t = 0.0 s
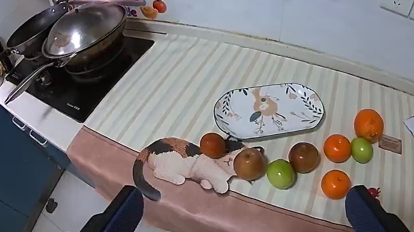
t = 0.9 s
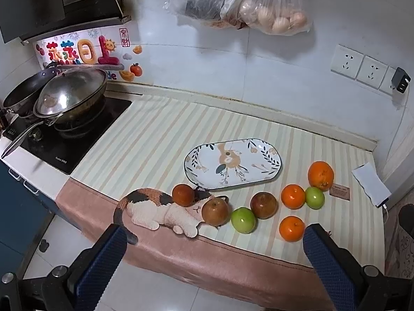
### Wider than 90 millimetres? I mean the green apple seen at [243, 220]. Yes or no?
no

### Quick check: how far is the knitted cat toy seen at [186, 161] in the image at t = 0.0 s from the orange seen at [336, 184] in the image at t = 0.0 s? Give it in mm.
It comes to 328 millimetres.

